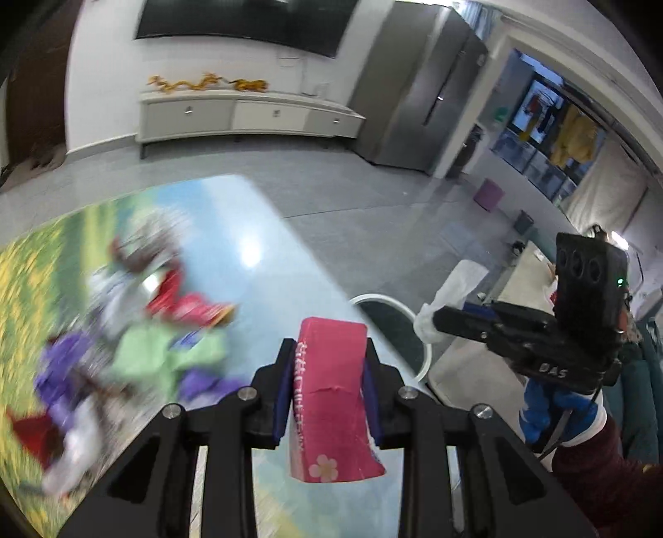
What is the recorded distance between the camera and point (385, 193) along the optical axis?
5.984 ft

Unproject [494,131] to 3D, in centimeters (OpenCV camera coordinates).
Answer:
(262.9, -232.8, 287.4)

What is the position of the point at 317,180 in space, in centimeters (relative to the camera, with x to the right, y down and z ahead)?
(-7.0, -64.0, 156.7)

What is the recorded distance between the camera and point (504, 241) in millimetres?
2315

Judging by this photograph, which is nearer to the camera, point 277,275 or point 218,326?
point 218,326

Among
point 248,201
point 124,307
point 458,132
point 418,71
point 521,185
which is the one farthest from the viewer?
point 521,185

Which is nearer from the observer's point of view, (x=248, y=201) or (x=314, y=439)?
(x=314, y=439)

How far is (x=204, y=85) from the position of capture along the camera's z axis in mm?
1174

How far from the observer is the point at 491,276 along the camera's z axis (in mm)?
1607

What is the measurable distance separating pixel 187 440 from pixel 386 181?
2211mm

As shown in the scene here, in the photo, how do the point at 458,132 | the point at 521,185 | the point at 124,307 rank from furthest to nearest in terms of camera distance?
the point at 521,185 > the point at 458,132 > the point at 124,307

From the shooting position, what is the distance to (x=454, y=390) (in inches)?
23.86

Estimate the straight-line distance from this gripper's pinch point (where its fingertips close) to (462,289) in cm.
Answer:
10.0

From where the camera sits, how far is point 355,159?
2.135 metres

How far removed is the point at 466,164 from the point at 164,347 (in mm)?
4209

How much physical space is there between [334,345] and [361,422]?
35 mm

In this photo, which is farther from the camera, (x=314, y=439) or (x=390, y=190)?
(x=390, y=190)

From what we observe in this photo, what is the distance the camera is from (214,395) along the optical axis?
17.2cm

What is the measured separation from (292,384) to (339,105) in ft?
8.155

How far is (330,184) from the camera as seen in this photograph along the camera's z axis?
1588 mm

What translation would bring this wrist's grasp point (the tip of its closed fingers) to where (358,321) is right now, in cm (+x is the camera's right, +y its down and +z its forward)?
(3.7, 1.7, 17.7)

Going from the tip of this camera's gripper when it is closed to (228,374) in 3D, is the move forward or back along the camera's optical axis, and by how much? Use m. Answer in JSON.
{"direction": "forward", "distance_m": 0.083}

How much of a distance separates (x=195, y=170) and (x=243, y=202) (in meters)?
1.175

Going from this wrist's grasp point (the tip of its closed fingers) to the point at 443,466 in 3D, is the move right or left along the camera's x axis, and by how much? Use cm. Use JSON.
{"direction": "right", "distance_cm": 3.0}

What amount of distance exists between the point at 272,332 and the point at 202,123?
5.394 feet

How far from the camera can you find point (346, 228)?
1300mm

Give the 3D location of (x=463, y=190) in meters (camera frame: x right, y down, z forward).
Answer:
(1.821, -1.190, 2.943)
